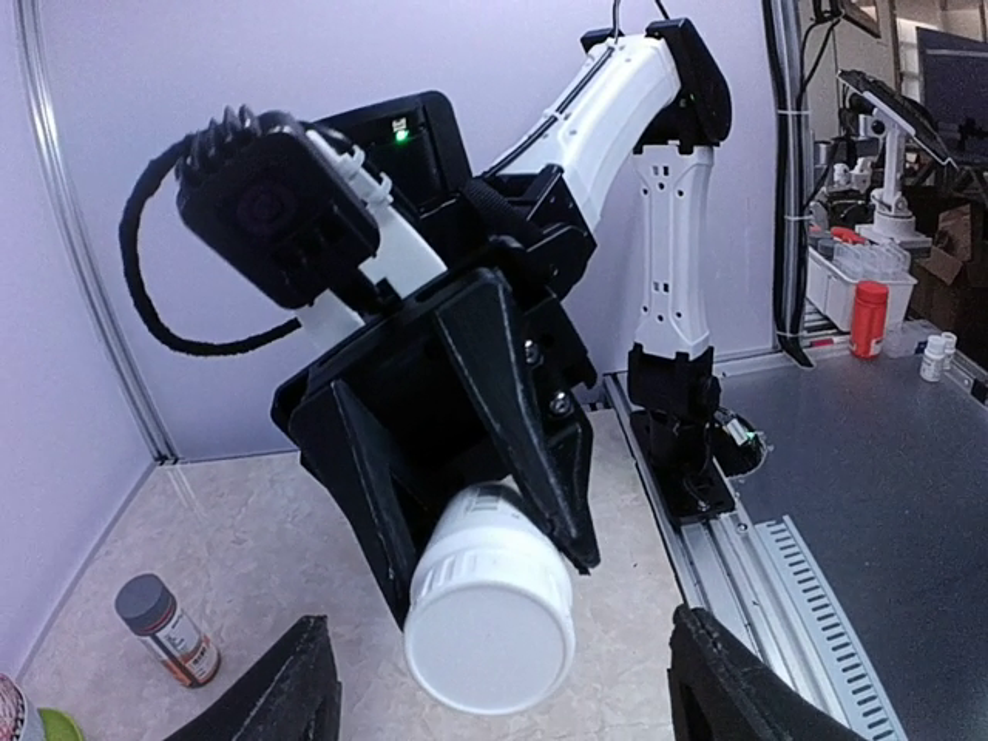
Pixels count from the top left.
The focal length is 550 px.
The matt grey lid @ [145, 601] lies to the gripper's left.
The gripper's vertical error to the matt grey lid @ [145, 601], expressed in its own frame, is 239 millimeters down.
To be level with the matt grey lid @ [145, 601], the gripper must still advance 176 millimeters.
